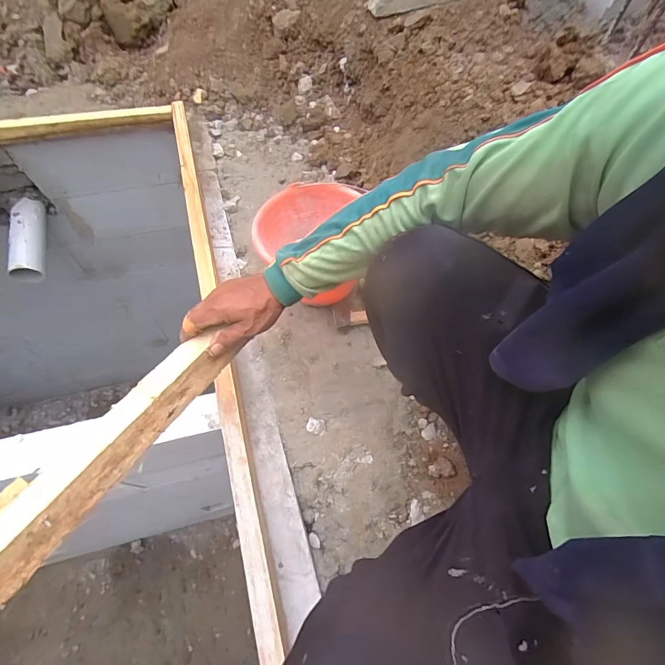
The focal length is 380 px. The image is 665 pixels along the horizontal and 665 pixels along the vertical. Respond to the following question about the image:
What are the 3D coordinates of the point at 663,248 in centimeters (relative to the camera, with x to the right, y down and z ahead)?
(17.7, -4.5, 20.2)

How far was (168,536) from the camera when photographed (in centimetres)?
191.7

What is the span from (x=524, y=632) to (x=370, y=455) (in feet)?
1.35

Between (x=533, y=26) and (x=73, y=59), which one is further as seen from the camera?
(x=73, y=59)

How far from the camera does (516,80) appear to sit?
85.3 cm

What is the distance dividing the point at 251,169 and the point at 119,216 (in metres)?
0.59

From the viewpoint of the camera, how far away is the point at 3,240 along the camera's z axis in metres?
1.27

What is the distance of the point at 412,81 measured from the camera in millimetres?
937

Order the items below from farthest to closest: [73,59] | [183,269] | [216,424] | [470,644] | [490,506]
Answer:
[183,269] > [73,59] > [216,424] > [490,506] > [470,644]

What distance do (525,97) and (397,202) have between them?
0.65 metres

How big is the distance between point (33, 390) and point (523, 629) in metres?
2.42

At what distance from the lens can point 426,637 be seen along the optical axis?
11.76 inches

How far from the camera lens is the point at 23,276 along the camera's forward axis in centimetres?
113.1

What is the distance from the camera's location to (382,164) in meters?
0.96

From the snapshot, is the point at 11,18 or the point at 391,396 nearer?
the point at 391,396

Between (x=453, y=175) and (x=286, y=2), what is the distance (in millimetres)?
1251

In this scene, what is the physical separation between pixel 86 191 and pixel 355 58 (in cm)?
90.9

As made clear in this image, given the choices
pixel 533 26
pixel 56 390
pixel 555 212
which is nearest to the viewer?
pixel 555 212

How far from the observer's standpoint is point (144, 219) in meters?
1.37

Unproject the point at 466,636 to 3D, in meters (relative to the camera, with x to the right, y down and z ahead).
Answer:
(0.101, 0.229, 0.285)

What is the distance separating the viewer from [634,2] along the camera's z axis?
76.6cm

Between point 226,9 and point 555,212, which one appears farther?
point 226,9

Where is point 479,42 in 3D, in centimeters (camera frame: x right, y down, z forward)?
(35.2, -69.2, 91.1)
